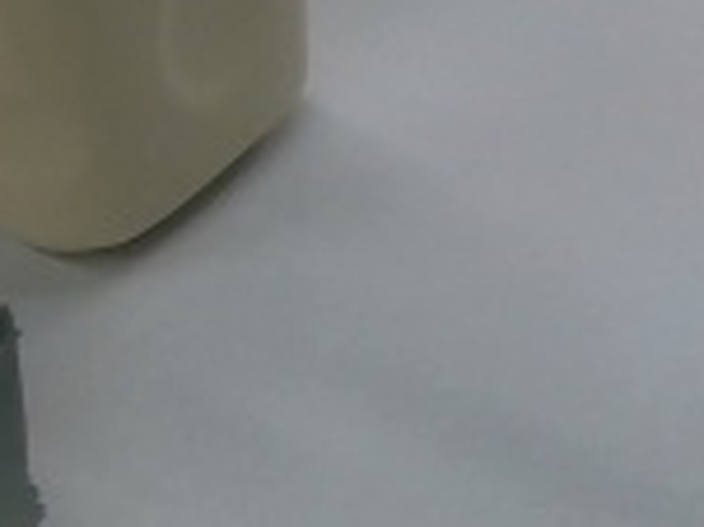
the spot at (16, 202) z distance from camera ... 18.6 cm.
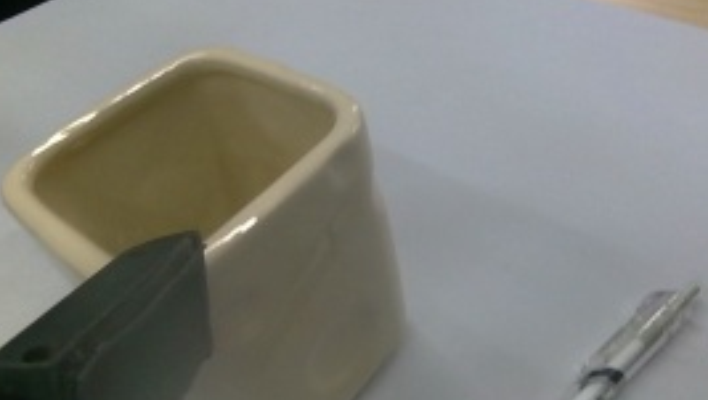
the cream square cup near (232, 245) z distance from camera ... 12.9 cm.
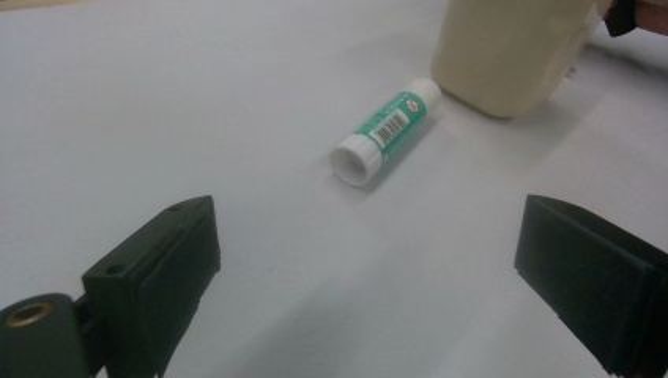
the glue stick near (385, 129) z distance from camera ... 18.7 cm.
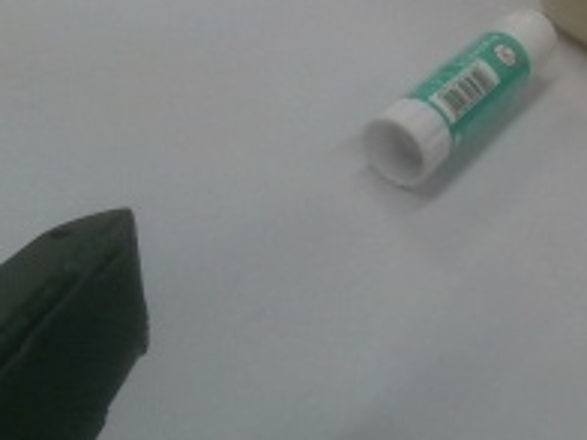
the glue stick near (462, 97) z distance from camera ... 20.5 cm.
